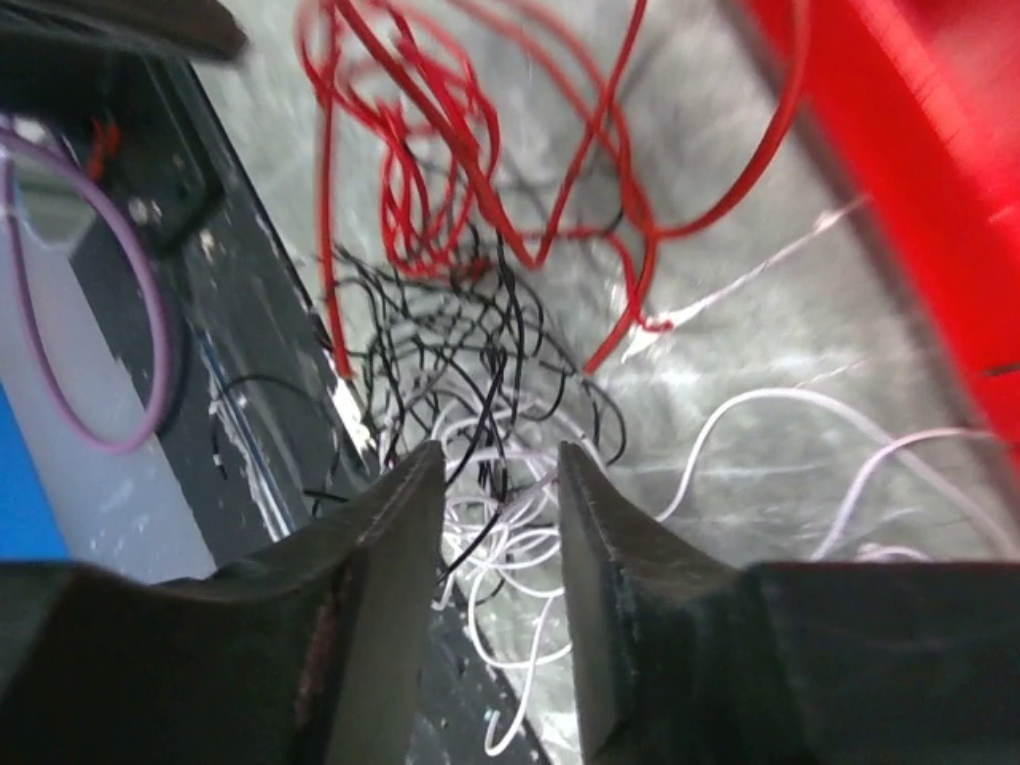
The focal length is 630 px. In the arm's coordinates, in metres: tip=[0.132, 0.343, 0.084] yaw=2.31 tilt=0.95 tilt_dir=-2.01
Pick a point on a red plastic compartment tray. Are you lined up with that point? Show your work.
Red plastic compartment tray: pixel (912, 78)
Where the gripper would land, going straight down: (599, 431)
Offset right in the image: about 0.083 m
Offset up in the image: about 0.078 m
Image right, in the arm's axes = (cos(yaw), sin(yaw)) = (cos(2.31), sin(2.31)) = (-0.674, 0.739)
Image up, in the arm's axes = (-sin(yaw), cos(yaw)) = (-0.739, -0.674)
Move = offset right * image right + offset up * image up = 0.083 * (-0.674, 0.739) + 0.078 * (-0.739, -0.674) = (-0.114, 0.009) m
Goal = tip + move = (0.132, 0.343) + (-0.114, 0.009) = (0.018, 0.352) m
Distance to move = sqrt((-0.114)^2 + 0.009^2) = 0.114 m
Lined up (within 0.02 m)? 0.114 >= 0.02, so no
